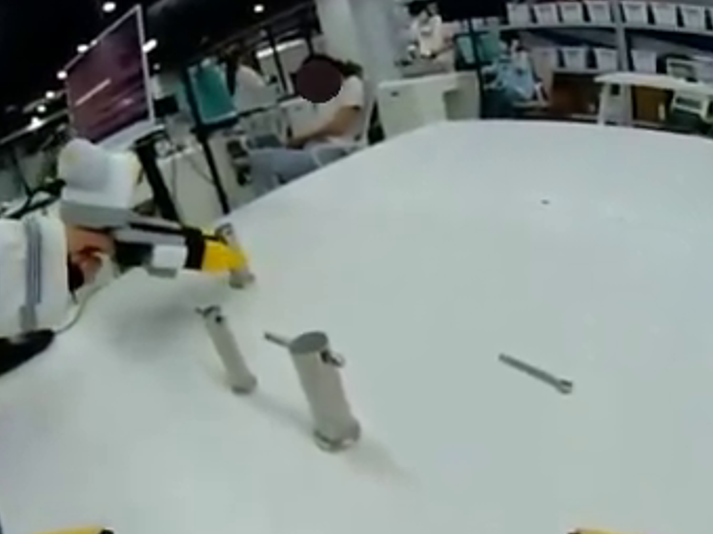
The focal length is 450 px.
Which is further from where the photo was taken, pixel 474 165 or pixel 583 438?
pixel 474 165

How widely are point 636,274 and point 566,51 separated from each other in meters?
5.104

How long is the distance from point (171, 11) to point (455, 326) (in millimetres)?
2054

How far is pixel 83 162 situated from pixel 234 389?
0.737 ft

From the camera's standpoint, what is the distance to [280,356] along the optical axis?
1.034 ft

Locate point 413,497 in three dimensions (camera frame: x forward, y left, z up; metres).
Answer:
(0.187, -0.028, -0.106)

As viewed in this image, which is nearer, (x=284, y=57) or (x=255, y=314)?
(x=255, y=314)

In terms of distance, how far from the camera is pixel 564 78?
14.325 feet

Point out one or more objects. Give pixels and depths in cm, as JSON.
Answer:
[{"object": "loose cotter pin", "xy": [537, 373], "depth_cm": 24.5}]

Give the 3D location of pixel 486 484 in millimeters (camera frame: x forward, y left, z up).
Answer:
(184, -63, -100)

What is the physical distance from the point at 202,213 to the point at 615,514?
2187mm

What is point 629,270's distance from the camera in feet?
1.068

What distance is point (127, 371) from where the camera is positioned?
0.342 meters

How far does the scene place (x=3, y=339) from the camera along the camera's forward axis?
1.407 ft

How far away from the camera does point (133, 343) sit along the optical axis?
0.386 m

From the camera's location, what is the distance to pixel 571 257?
363mm

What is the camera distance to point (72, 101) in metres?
0.808

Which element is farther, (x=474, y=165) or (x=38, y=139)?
(x=38, y=139)
